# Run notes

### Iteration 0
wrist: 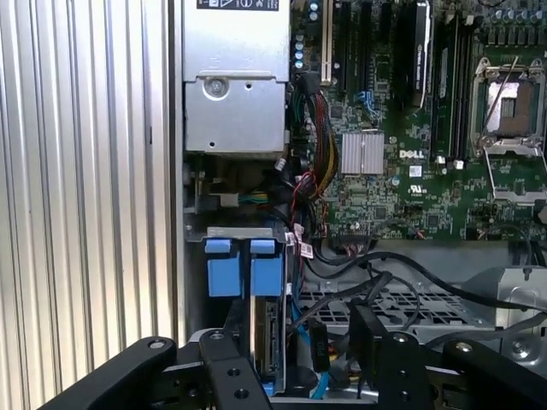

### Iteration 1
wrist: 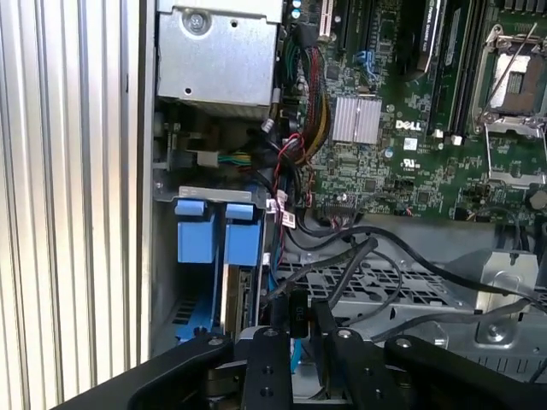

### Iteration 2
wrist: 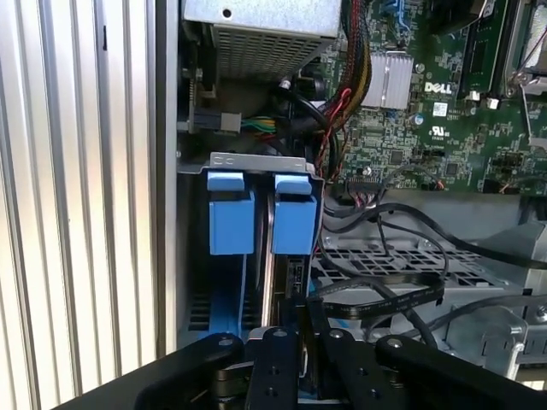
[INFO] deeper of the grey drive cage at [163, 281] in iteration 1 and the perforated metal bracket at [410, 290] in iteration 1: The perforated metal bracket.
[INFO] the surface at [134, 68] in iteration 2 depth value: 275 millimetres.
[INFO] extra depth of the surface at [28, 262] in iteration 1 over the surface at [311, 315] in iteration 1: 215 millimetres.
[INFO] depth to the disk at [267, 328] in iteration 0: 241 millimetres.
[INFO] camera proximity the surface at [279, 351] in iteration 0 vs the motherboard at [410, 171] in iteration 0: The surface at [279, 351] in iteration 0.
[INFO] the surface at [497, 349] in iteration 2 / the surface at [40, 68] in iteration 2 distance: 385 millimetres.
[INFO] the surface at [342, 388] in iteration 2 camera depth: 80 millimetres.
